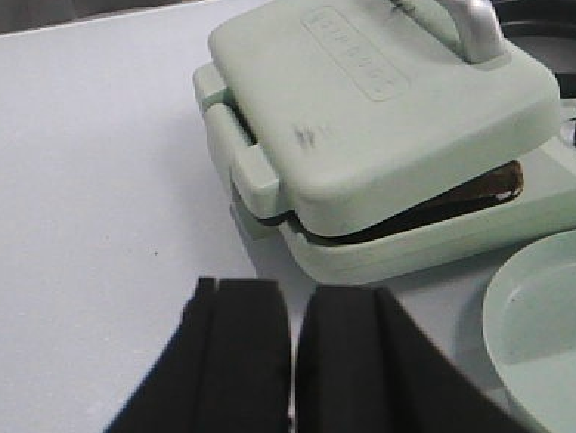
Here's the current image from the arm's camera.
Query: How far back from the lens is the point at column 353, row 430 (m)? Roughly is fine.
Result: Approximately 0.08 m.
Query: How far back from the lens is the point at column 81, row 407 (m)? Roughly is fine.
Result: Approximately 0.41 m.
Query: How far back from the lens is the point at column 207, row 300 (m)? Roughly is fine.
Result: Approximately 0.11 m.
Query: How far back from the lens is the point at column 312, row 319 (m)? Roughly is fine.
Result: Approximately 0.11 m.
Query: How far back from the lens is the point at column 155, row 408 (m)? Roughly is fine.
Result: Approximately 0.08 m.
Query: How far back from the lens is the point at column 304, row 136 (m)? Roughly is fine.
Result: Approximately 0.42 m.
